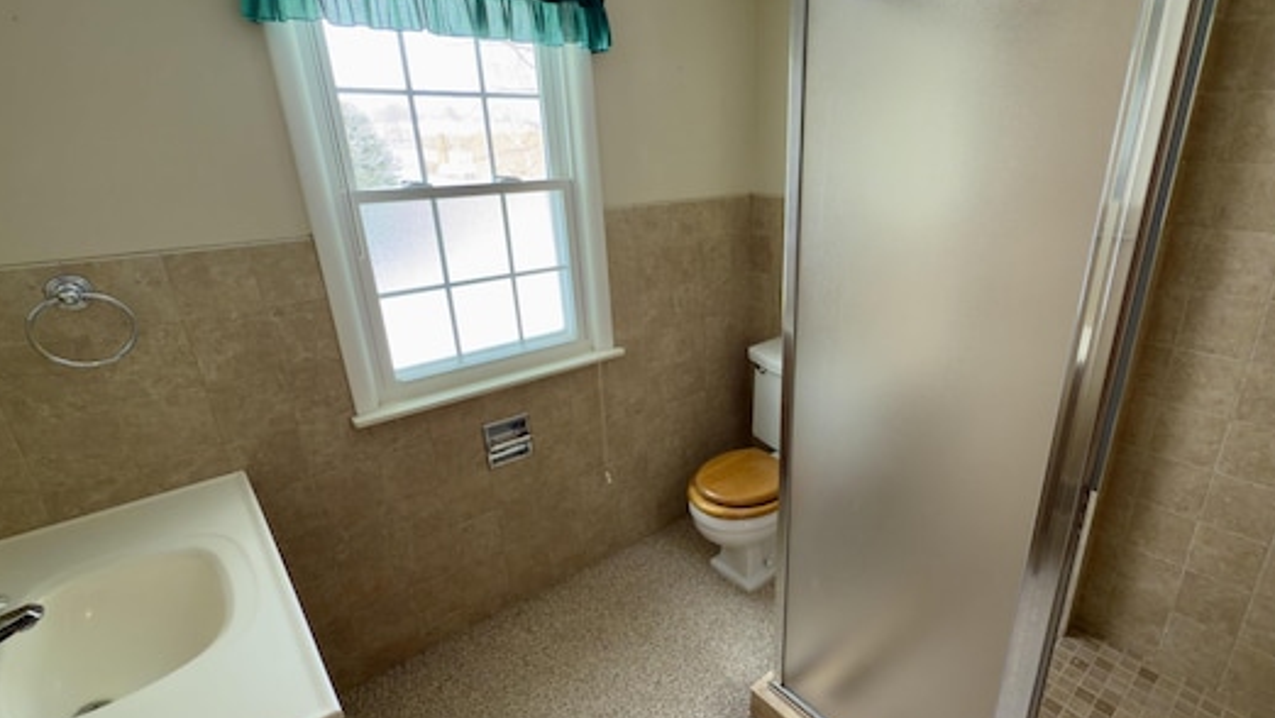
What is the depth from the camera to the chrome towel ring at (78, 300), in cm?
117.4
